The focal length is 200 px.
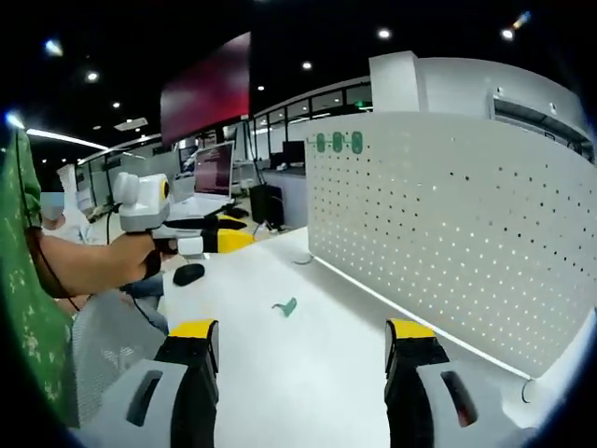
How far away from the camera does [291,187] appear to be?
248.0 cm

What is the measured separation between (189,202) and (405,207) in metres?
0.893

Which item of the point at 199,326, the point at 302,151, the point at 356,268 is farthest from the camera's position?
the point at 302,151

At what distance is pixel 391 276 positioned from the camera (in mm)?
355

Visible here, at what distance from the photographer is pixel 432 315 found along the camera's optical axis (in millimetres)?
286

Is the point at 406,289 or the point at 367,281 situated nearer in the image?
the point at 406,289

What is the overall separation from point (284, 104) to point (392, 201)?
5386 mm

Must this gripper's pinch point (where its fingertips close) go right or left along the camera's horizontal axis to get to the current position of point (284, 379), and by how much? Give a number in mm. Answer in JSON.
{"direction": "left", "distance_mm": 38}

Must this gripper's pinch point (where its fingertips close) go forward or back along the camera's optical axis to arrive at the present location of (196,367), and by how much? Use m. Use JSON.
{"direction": "back", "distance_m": 0.069}

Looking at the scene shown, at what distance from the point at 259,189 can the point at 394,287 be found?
2.512 metres

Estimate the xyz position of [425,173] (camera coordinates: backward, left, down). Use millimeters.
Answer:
(-247, -188, -88)

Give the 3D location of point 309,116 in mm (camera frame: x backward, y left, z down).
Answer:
(-4142, -187, -2741)

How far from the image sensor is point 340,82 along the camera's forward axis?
3.130 metres

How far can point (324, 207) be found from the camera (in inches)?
18.44

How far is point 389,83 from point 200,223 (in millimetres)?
2847

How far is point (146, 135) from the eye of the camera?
4261 mm

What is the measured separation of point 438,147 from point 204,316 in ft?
1.712

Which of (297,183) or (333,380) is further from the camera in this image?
(297,183)

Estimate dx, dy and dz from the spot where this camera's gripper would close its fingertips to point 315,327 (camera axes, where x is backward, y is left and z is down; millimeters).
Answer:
(-210, -16, 124)

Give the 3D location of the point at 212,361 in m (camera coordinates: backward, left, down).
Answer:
(-0.077, 0.046, 0.067)

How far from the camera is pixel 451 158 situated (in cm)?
20.5

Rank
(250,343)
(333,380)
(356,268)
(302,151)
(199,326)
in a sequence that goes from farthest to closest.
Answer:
(302,151)
(356,268)
(250,343)
(333,380)
(199,326)

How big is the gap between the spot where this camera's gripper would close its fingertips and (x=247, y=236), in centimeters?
16.1

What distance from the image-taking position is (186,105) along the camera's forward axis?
59.8 centimetres

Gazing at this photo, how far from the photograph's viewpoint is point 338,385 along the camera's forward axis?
22.4cm

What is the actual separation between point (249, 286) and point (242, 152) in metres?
5.762

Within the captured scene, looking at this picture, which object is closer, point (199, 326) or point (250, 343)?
point (199, 326)
